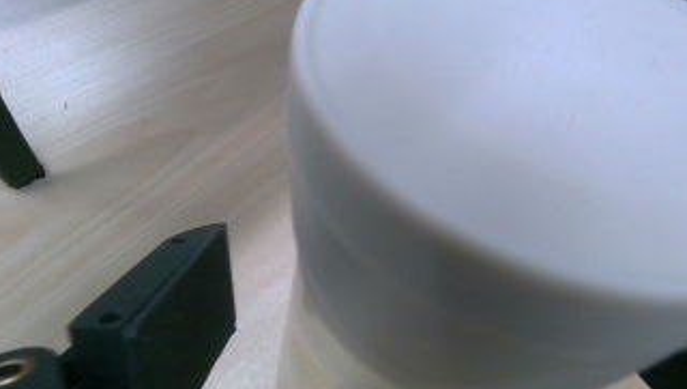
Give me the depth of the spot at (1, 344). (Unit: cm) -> 14.6 cm
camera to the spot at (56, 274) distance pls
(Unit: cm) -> 15.7 cm
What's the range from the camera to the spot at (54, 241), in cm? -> 16.5 cm
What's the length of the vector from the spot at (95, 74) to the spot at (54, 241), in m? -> 0.096 m
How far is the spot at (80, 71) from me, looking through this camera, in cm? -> 22.5 cm
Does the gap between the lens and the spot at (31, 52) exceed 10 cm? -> yes
